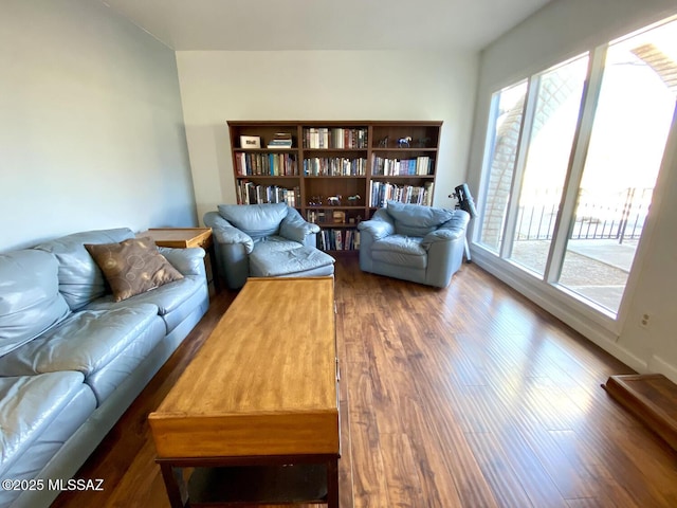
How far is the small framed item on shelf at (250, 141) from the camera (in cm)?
360.4
